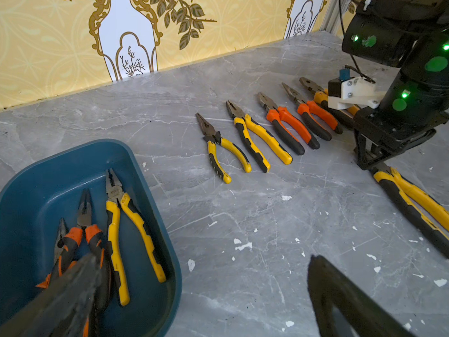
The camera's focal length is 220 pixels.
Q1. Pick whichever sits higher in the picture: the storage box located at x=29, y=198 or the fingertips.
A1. The storage box located at x=29, y=198.

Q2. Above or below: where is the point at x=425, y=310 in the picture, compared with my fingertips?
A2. Below.

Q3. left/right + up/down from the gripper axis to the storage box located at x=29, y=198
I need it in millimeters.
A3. 231 mm to the left, then 106 mm down.

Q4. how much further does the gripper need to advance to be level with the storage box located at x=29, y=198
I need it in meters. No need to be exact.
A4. 0.17 m.

